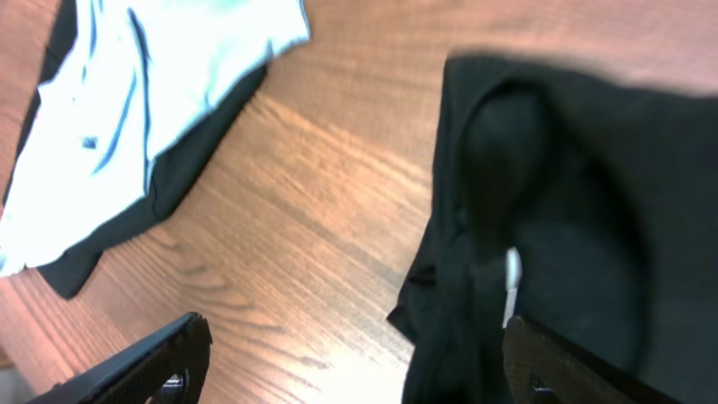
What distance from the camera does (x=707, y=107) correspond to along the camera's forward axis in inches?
7.83

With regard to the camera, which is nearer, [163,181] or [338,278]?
[338,278]

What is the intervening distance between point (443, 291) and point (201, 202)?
0.233 metres

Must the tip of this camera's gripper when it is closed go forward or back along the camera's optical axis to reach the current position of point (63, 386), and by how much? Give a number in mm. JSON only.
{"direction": "back", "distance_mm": 37}

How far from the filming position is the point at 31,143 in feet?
1.365

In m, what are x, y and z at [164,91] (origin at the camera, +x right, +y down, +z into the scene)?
(-0.179, -0.102, 0.339)

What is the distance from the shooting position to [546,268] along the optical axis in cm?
22.5

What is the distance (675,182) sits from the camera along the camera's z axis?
20.1 cm

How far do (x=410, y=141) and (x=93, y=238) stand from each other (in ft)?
1.138

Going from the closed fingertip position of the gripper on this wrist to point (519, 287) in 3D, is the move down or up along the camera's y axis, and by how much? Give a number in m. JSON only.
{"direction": "down", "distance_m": 0.020}

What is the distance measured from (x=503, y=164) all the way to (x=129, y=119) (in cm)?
33.9

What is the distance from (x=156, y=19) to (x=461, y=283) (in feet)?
1.188

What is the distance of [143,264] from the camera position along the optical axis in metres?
0.366

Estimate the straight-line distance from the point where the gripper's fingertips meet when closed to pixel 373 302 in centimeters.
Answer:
17.9

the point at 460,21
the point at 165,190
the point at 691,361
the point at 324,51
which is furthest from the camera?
the point at 165,190

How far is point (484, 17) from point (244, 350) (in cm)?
32.1

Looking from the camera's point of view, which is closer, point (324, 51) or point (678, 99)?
point (678, 99)

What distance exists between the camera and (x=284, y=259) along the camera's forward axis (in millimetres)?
300

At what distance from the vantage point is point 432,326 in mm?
242

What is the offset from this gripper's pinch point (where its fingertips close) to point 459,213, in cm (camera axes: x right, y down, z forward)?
(6.9, -2.6, 14.7)

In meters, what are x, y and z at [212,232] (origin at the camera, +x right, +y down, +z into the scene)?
(-0.131, 0.030, 0.332)

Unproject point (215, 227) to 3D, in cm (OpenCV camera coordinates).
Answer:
(-12.7, 2.4, 33.1)

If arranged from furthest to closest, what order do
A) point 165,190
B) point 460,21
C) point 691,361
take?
point 165,190 > point 460,21 > point 691,361

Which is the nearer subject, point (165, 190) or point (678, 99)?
point (678, 99)

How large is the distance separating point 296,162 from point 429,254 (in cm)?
13.1

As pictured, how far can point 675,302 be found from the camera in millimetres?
197

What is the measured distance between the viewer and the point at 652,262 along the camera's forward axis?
20.3 centimetres
